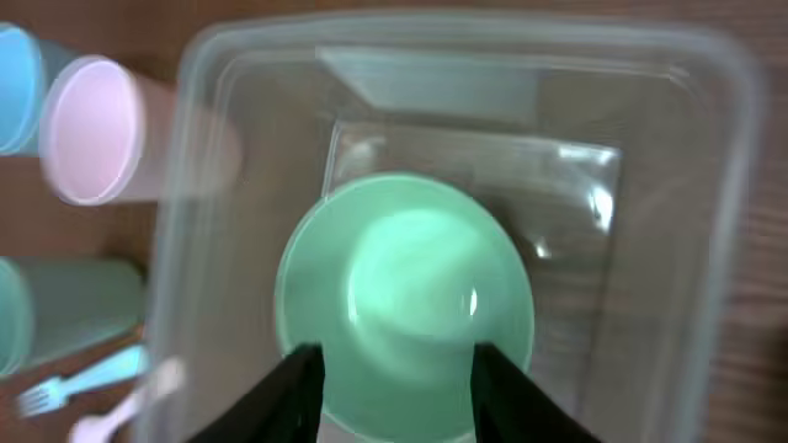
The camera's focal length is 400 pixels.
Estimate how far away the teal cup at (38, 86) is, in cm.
22.8
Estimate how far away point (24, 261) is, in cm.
24.5
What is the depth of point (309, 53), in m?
0.154
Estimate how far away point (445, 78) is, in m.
0.156
